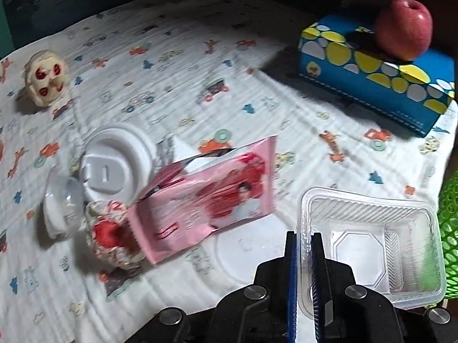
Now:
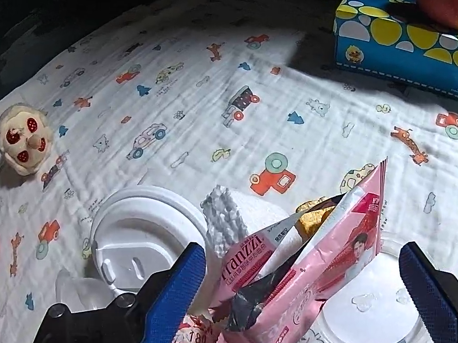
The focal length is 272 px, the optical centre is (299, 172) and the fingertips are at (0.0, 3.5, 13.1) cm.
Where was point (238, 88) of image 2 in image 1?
[216, 78]
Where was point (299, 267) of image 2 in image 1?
[188, 177]
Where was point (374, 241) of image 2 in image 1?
[262, 197]
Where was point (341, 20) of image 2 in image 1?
[304, 40]
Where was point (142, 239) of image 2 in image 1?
[114, 154]
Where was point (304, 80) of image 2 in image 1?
[268, 82]
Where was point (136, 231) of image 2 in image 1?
[111, 148]
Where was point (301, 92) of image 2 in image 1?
[262, 91]
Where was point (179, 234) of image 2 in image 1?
[137, 156]
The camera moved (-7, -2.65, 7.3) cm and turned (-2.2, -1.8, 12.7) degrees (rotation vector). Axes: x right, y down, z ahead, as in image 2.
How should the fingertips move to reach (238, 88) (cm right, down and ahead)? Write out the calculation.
Same point in image 1: (216, 78)
Lens distortion: too large to triangulate
Estimated depth ~ 29.6 cm
Right of the camera ~ -7.0 cm
Down from the camera ~ -9.6 cm
From the fingertips = (right, down, depth) - fingertips = (-7.0, -9.6, 29.6) - (0.0, 3.5, 13.1) = (-7.0, -13.1, 16.5) cm
If I closed now, would that point be between the fingertips? no
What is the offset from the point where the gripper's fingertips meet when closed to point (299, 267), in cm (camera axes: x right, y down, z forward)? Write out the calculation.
Same point in image 1: (188, 177)
Lens distortion: too large to triangulate
Estimated depth ~ 10.9 cm
Right of the camera ~ 0.0 cm
Down from the camera ~ 4.0 cm
From the fingertips = (right, down, depth) - fingertips = (0.0, 4.0, 10.9) - (0.0, 3.5, 13.1) = (0.0, 0.5, -2.2) cm
If I closed now, would that point be between the fingertips? yes
